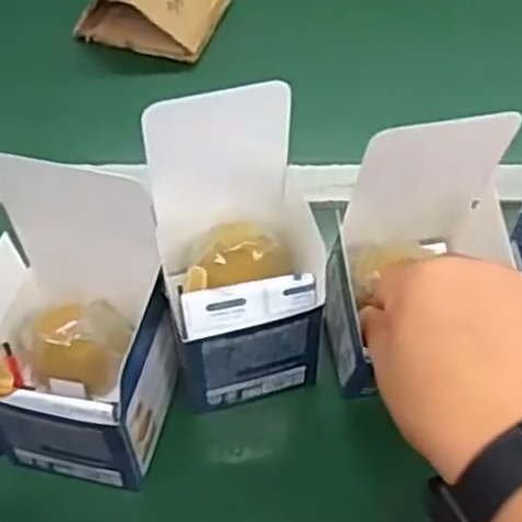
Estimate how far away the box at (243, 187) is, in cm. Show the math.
Edge pixels: (208, 93), (268, 395)
Real size ≈ 17.8 cm
Size in pixels = √((268 − 208)² + (395 − 93)²) = 308 px
Focal length ≈ 760 px
Distance from the camera = focal length × real size ÷ size in pixels = 760 × 17.8 ÷ 308 = 43.9 cm
